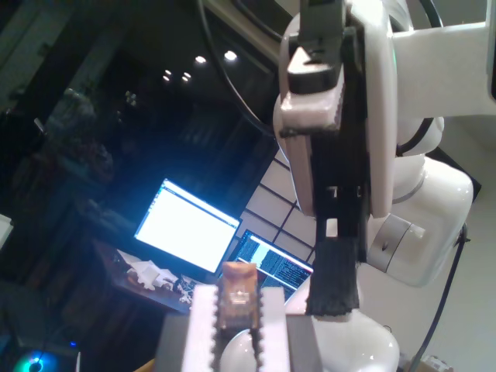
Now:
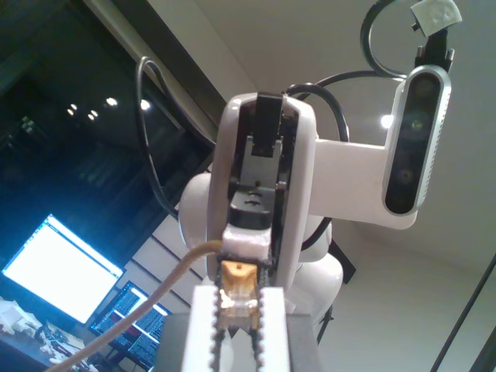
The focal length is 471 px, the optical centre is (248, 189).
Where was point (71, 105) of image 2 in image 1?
[166, 71]
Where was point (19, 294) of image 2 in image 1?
[153, 253]
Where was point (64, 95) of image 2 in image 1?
[157, 63]
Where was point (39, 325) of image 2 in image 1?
[175, 278]
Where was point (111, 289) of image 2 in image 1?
[232, 239]
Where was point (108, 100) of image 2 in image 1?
[197, 58]
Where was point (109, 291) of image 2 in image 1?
[230, 240]
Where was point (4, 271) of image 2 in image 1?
[136, 236]
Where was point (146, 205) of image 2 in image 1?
[251, 156]
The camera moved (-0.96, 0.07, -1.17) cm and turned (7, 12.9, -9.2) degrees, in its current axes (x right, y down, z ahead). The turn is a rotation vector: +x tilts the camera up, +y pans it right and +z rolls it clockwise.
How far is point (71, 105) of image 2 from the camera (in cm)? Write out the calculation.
Same point in image 1: (166, 71)
Lens distortion: small
Corrected for the turn = (166, 71) rotated by (-7, -12.9, 9.2) degrees = (71, 105)
Disparity in x = 71 − 71 = 0 px, too small to triangulate
Estimated depth ≈ 229.5 cm
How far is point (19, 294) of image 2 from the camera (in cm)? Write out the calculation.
Same point in image 1: (153, 253)
Lens distortion: small
Corrected for the turn = (153, 253) rotated by (-7, -12.9, 9.2) degrees = (17, 293)
Disparity in x = 17 − 19 = -2 px, too small to triangulate
Estimated depth ≈ 168.4 cm
